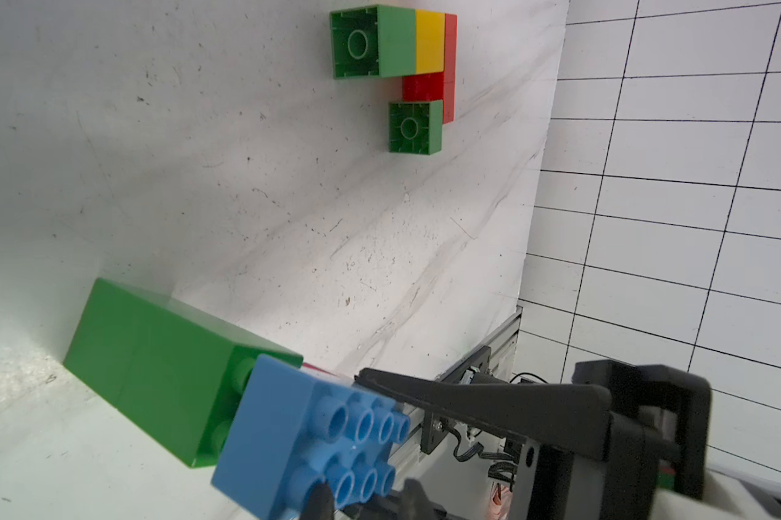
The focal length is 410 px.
Towing the blue brick at (315,429) and the yellow cube at (430,21) away from the lens together, is the yellow cube at (430,21) the trailing one?
=> no
If the blue brick at (315,429) were moved to exactly where the yellow cube at (430,21) is, would it look bigger in the photo?
=> no
